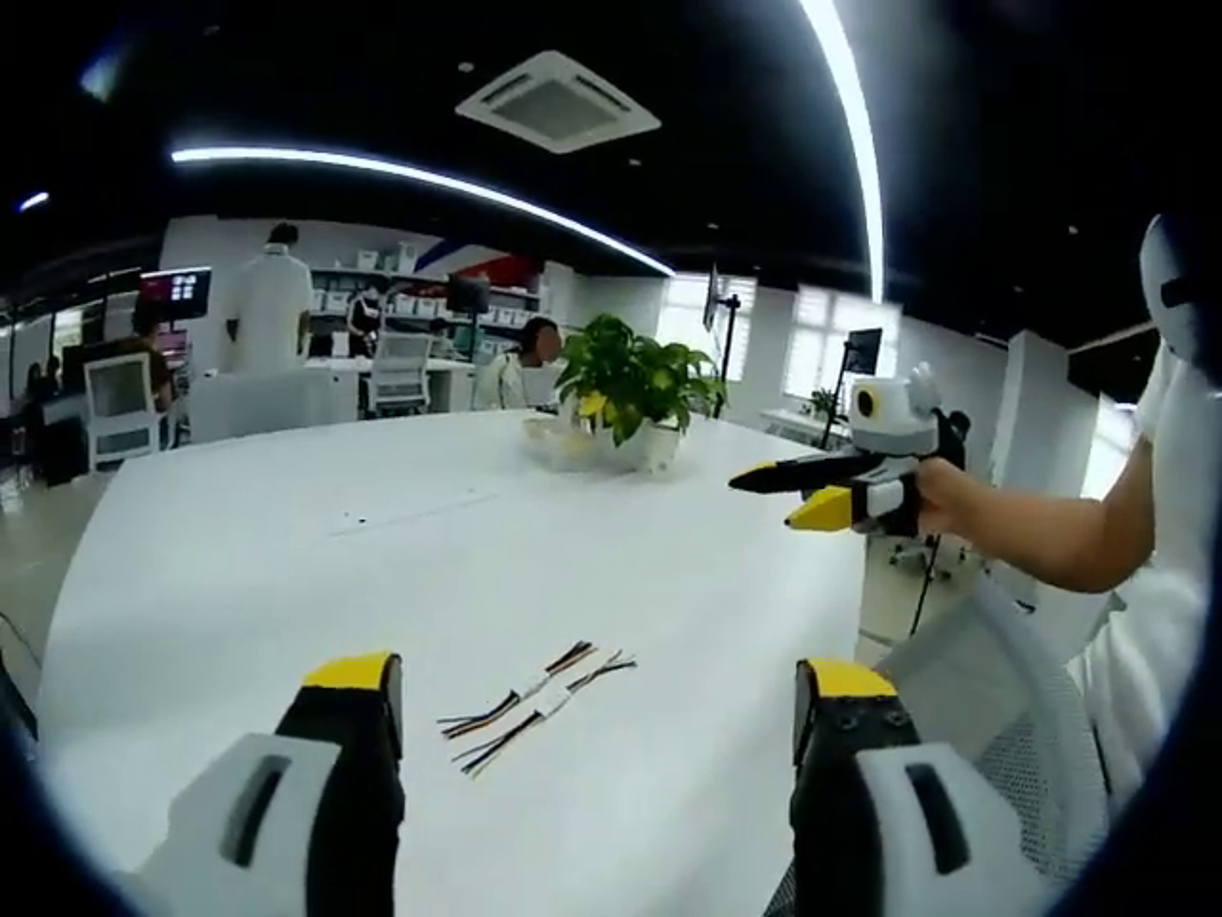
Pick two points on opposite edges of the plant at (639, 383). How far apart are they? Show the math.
Physical span ≈ 23.8 cm
Opposite edges: (615, 445), (656, 342)
Span in the image = √((656 - 615)² + (445 - 342)²) = 111 px
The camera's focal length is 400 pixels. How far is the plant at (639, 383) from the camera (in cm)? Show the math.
Distance from the camera = focal length × physical span / span in the image = 400 × 23.8 / 111 = 85.8 cm
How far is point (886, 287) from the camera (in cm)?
395.8
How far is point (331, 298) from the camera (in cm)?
422.7
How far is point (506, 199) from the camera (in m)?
3.764
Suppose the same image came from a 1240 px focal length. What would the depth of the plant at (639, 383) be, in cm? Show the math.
Distance from the camera = focal length × physical span / span in the image = 1240 × 23.8 / 111 = 265.9 cm
